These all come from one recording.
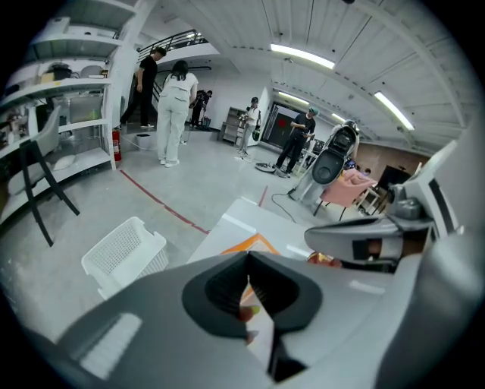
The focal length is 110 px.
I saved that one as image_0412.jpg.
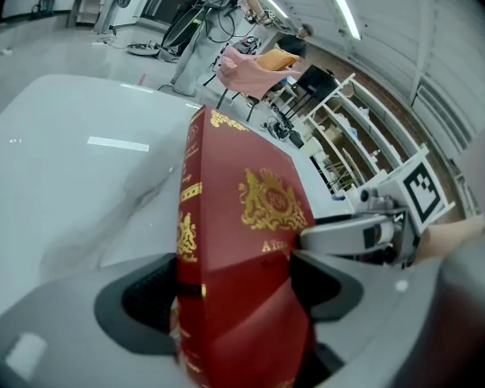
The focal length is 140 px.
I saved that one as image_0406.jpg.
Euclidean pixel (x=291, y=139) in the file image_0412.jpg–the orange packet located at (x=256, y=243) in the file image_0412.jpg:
2.67 m.
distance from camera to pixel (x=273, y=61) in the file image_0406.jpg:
1.12 m.
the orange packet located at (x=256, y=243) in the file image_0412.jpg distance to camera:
0.23 m.
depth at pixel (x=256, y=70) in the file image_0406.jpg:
1.00 m.
